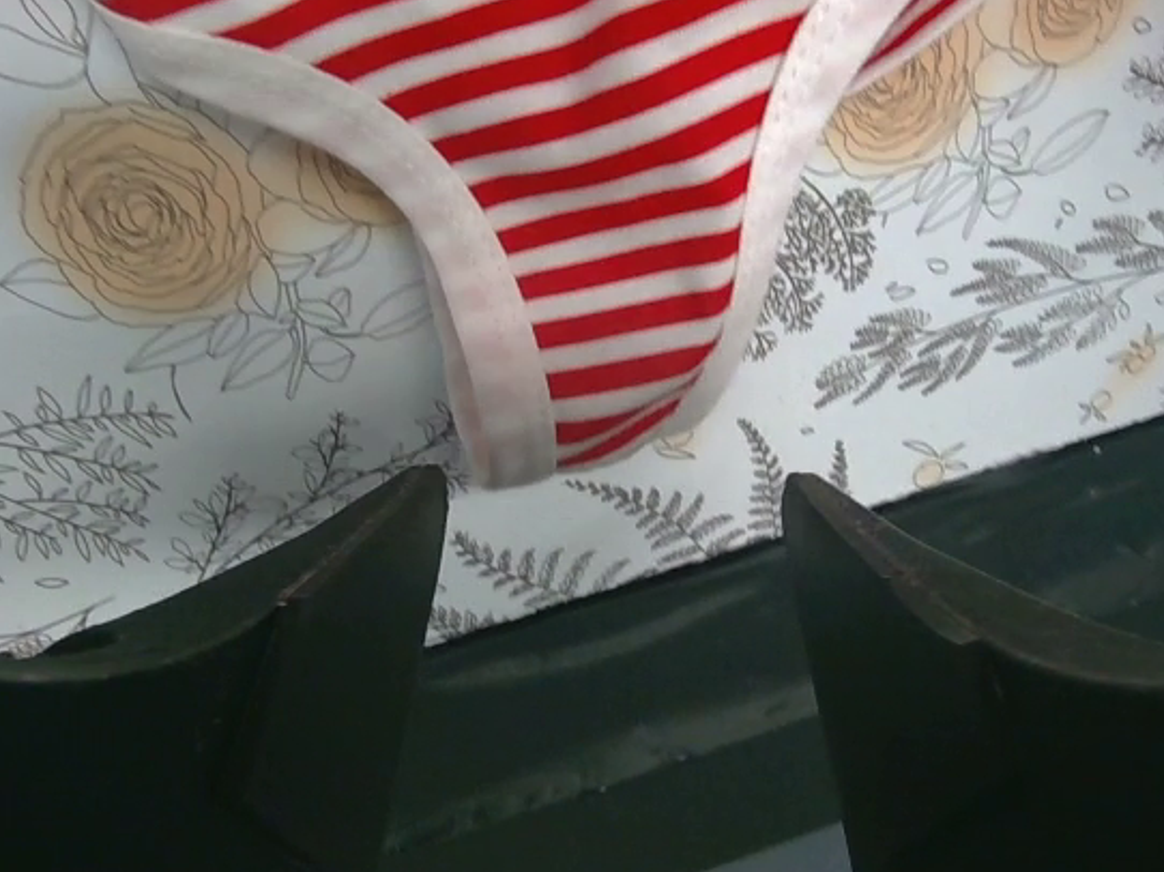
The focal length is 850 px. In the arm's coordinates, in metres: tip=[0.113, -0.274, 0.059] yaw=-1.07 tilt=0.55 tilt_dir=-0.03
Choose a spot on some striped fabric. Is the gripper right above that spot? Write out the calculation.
Striped fabric: pixel (580, 28)
Where the gripper would land: (602, 476)
Offset right in the image: about -0.003 m
Offset up in the image: about 0.076 m
Image right, in the arm's axes = (cos(yaw), sin(yaw)) = (cos(-1.07), sin(-1.07)) = (0.480, -0.877)
Image up, in the arm's axes = (-sin(yaw), cos(yaw)) = (0.877, 0.480)
Move = offset right * image right + offset up * image up = -0.003 * (0.480, -0.877) + 0.076 * (0.877, 0.480) = (0.065, 0.039) m
New position = tip + move = (0.113, -0.274) + (0.065, 0.039) = (0.178, -0.235) m
Distance to move = sqrt(0.065^2 + 0.039^2) = 0.076 m
Lined up (within 0.02 m)? 0.076 >= 0.02, so no
